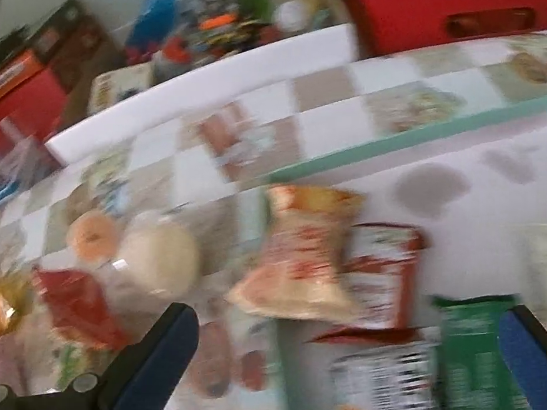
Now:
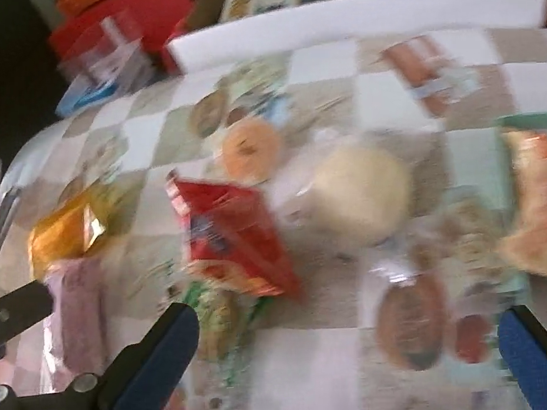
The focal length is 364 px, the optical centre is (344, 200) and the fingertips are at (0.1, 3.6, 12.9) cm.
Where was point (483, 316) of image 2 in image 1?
[261, 351]
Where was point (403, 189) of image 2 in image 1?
[191, 254]
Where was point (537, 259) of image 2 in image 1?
[265, 303]
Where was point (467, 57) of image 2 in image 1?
[267, 115]
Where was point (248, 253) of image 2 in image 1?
[77, 320]
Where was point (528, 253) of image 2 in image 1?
[256, 299]
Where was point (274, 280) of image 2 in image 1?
[101, 338]
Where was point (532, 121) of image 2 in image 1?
[297, 171]
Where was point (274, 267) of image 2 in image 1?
[100, 328]
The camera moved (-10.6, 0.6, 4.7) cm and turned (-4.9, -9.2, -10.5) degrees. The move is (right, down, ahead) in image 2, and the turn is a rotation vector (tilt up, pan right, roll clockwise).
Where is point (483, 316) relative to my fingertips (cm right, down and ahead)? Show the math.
In image 1: (261, 351)
Lens distortion: too large to triangulate
Depth ≈ 17.8 cm
Right of the camera ≈ 7.4 cm
Down from the camera ≈ 6.2 cm
Offset = (right, down, depth) − fingertips = (7.4, 6.2, 17.8) − (0.1, 3.6, 12.9) = (7.3, 2.6, 4.9) cm
Between the fingers? no
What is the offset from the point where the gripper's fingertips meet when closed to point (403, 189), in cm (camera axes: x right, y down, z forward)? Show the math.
In image 1: (191, 254)
Lens distortion: too large to triangulate
Depth ≈ 20.2 cm
Right of the camera = (x − centre x) × depth / focal length = (403 − 344) × 20.2 / 364 = 3.3 cm
Down from the camera = (y − centre y) × depth / focal length = (189 − 200) × 20.2 / 364 = -0.6 cm
Offset = (right, down, depth) − fingertips = (3.3, -0.6, 20.2) − (0.1, 3.6, 12.9) = (3.2, -4.2, 7.3) cm
Between the fingers? no
